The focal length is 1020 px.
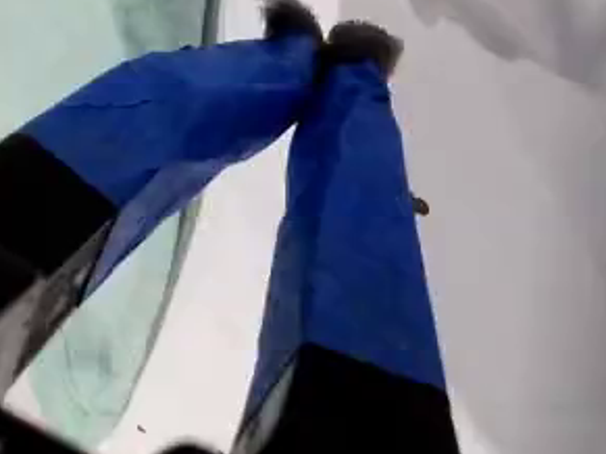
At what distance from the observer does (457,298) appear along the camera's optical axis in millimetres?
182

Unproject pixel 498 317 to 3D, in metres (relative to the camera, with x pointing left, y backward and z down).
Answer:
(-0.034, -0.177, 0.015)

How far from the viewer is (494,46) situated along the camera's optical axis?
156mm

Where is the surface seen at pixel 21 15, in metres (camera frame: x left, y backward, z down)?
(0.070, -0.252, -0.053)

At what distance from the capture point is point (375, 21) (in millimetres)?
171

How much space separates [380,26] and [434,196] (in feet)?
0.102

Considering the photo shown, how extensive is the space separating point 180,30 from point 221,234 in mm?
49

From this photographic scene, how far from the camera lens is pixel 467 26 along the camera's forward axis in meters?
0.158

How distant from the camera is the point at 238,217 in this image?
8.77 inches

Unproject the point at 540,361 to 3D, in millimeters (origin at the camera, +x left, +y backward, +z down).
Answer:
(-40, -174, 22)

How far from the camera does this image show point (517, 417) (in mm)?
182

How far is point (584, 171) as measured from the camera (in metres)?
0.153

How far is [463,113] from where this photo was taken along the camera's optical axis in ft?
0.542

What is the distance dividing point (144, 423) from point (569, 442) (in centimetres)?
13.8

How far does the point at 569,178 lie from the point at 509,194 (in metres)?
0.012

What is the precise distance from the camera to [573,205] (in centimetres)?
15.7
